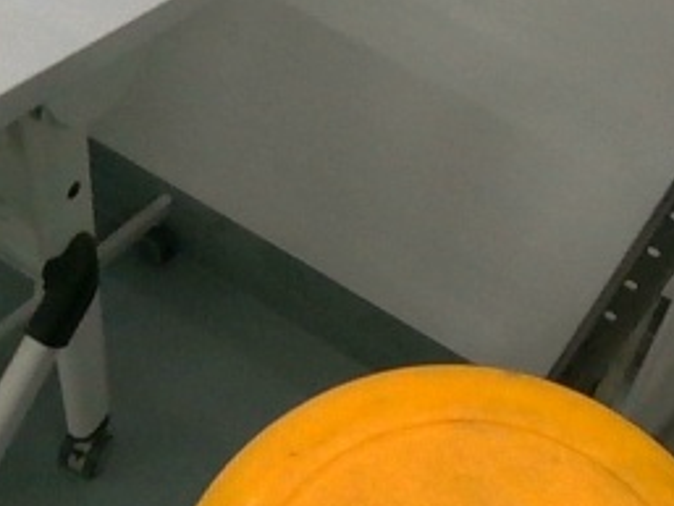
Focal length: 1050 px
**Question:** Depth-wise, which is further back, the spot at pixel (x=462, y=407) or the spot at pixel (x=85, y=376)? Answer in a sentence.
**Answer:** The spot at pixel (x=85, y=376) is further away.

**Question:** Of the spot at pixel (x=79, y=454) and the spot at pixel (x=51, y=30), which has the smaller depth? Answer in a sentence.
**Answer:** That would be the spot at pixel (x=51, y=30).

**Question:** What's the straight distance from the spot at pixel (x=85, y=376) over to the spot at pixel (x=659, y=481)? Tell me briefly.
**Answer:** roughly 1.098 m

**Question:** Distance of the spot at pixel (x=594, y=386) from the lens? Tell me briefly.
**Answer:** Estimated at 1.105 m.

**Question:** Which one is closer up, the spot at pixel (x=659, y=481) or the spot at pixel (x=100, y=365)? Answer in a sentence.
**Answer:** That would be the spot at pixel (x=659, y=481).

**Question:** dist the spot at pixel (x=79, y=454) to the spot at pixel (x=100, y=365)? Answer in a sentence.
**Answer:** It comes to 0.156 m.

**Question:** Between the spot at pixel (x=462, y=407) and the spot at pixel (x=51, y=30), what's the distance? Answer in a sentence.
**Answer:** I'd say 0.647 m.

